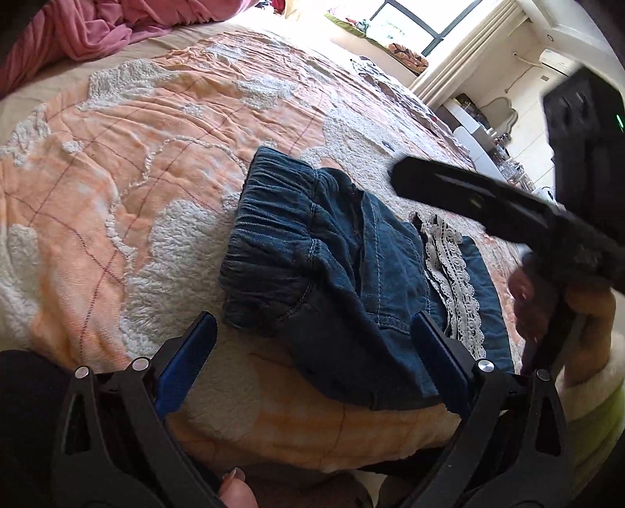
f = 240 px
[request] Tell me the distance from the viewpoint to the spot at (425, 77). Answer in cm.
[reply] 201.1cm.
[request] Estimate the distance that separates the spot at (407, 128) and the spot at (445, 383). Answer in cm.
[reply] 69.6cm.
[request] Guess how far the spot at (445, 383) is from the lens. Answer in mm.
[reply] 70mm.
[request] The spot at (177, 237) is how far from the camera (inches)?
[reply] 4.9in.
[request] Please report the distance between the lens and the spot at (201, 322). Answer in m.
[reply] 0.093m.
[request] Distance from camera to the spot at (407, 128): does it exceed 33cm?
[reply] Yes.
